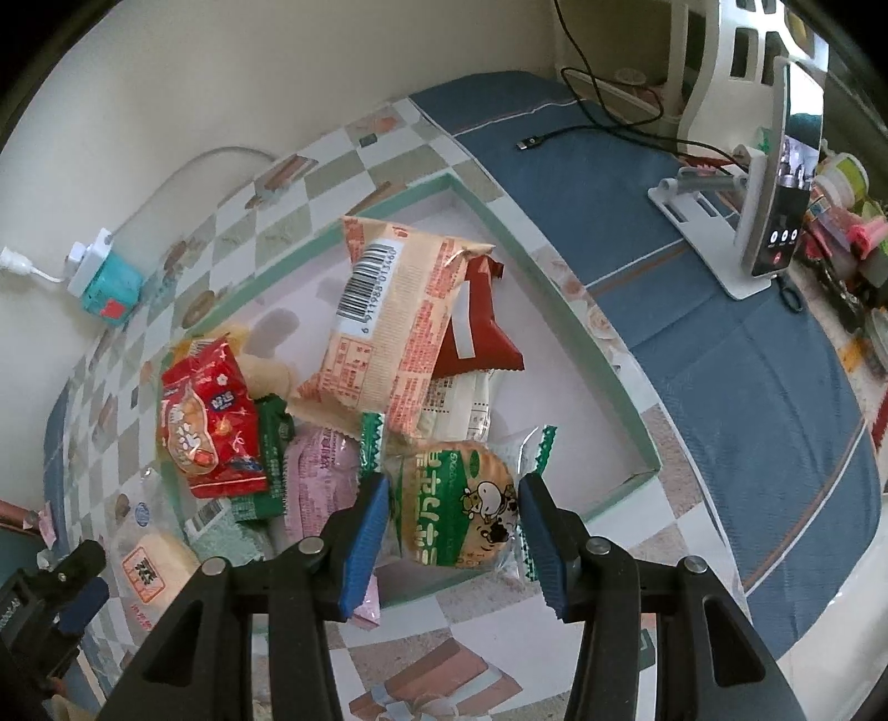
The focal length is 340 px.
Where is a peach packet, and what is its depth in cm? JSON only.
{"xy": [389, 316], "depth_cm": 12.0}
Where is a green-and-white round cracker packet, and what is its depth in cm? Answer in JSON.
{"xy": [455, 516], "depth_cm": 11.7}
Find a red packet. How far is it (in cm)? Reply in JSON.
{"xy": [208, 422], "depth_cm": 14.9}
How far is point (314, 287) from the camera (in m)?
0.24
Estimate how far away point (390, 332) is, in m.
0.12
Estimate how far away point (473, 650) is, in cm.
14.1
